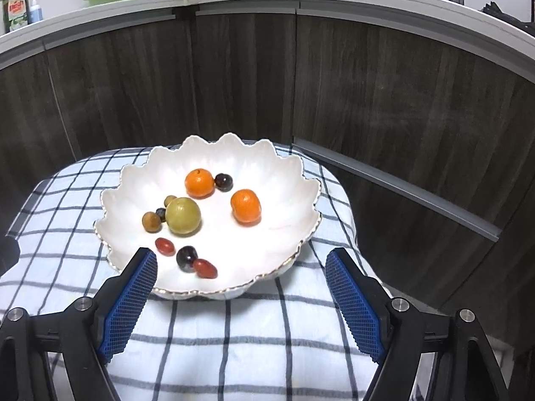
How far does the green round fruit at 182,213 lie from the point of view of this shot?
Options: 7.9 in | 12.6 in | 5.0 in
12.6 in
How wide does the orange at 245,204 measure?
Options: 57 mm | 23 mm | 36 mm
36 mm
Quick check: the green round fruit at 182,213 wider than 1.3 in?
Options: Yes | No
Yes
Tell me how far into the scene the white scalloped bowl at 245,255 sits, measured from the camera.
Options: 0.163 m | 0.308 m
0.308 m
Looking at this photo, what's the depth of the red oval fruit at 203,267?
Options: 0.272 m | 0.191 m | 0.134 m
0.272 m
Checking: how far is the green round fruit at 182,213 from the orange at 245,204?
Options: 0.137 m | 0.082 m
0.082 m
